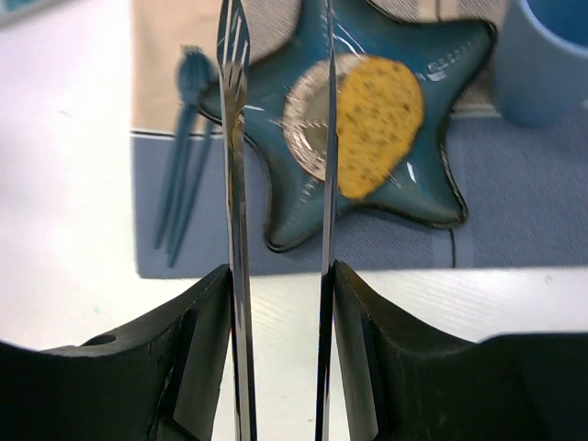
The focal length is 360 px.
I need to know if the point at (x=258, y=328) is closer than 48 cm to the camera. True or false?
true
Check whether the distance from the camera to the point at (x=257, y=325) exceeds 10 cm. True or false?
true
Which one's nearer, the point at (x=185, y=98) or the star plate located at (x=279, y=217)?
star plate located at (x=279, y=217)
